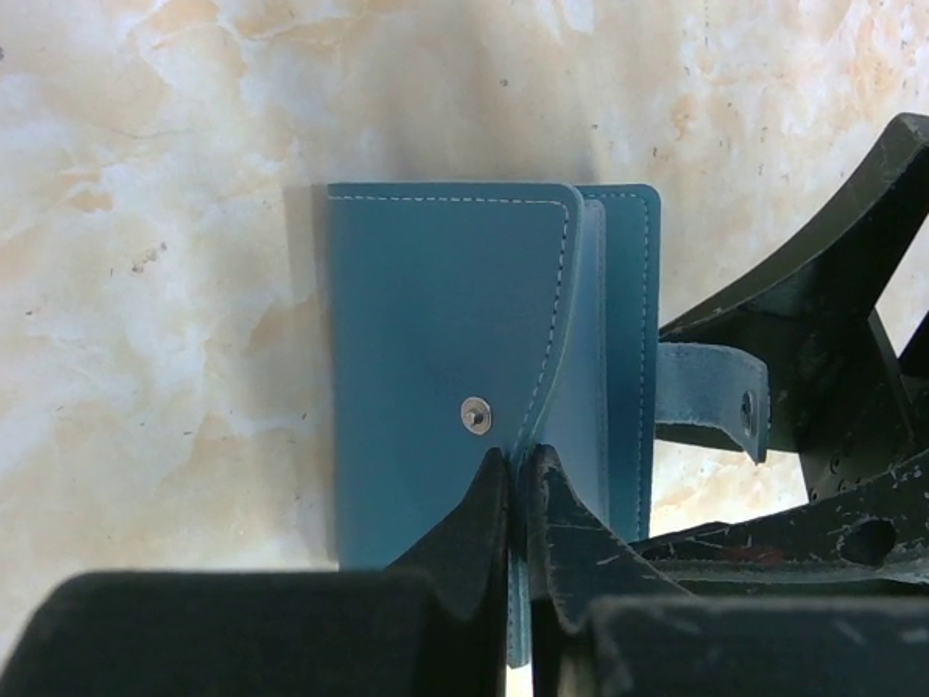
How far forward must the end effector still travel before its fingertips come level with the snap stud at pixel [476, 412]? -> 0.7 cm
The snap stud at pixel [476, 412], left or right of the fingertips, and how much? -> 1.0 cm left
